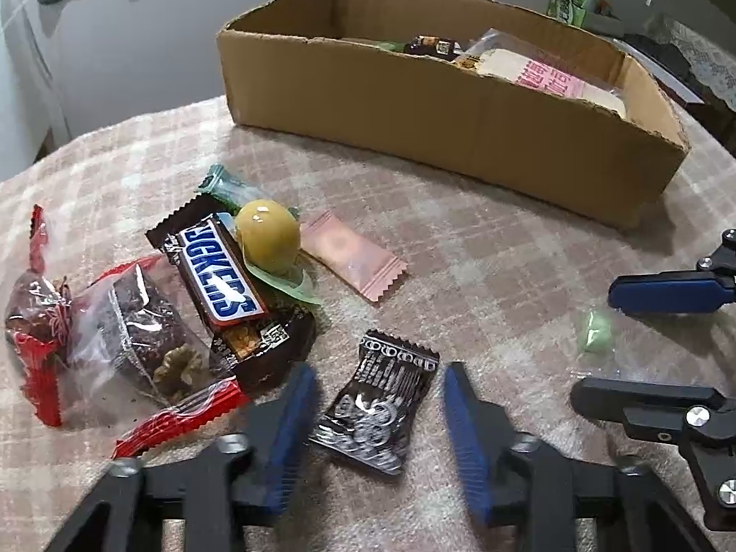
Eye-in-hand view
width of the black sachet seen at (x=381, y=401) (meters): 0.025
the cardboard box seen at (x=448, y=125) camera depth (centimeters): 16.6
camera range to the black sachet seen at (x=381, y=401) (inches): 4.5
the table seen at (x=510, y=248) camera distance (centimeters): 16.6
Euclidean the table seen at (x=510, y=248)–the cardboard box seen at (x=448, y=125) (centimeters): 6.4
